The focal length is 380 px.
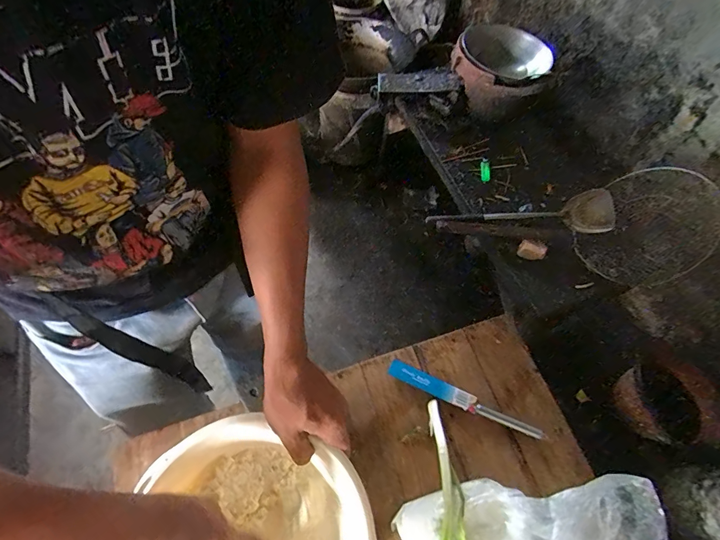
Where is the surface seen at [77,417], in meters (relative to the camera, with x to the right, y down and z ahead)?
(-0.891, 0.463, 1.203)

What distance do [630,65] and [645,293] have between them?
715 millimetres

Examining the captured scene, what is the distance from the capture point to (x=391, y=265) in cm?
140.3

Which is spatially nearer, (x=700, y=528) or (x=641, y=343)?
(x=700, y=528)

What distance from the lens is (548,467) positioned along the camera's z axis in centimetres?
51.2

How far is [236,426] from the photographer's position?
1.403 feet

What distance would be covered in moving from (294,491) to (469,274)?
0.858 m

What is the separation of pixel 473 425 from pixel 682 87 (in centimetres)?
103.4

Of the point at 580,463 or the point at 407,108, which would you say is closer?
the point at 580,463

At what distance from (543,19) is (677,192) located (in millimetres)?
991

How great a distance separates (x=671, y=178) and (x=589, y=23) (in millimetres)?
689

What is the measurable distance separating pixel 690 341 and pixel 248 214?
134.9 cm

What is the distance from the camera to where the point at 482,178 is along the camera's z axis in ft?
3.722

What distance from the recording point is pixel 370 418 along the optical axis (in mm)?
540

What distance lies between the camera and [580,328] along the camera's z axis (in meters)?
1.368

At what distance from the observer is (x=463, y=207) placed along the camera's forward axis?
3.644ft

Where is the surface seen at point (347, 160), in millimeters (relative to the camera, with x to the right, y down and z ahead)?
(-50, -442, 1546)

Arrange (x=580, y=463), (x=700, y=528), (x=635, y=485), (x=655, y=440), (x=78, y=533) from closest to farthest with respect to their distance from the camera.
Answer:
(x=78, y=533)
(x=635, y=485)
(x=580, y=463)
(x=700, y=528)
(x=655, y=440)

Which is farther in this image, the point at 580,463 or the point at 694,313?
the point at 694,313

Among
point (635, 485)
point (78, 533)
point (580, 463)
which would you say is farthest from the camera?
point (580, 463)

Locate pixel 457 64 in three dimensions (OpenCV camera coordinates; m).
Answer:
(0.292, -0.617, 1.147)

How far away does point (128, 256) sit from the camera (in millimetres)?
316

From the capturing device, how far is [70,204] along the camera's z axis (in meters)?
0.250
